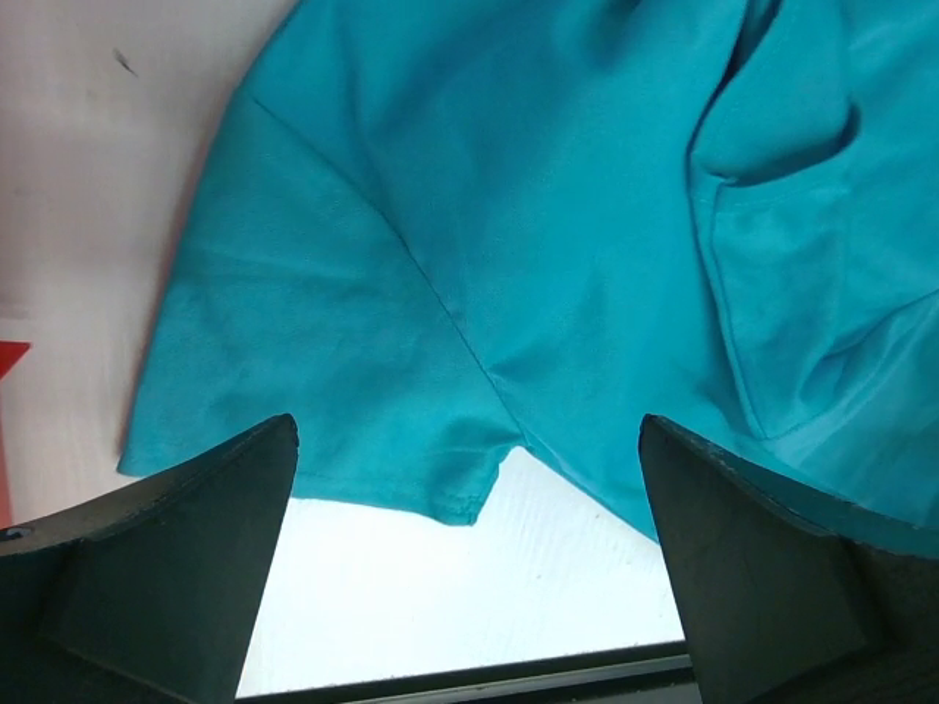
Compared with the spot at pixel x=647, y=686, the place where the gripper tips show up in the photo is higher.
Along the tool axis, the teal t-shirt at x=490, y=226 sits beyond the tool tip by 77 millimetres.
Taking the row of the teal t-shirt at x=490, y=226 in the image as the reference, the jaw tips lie below it.
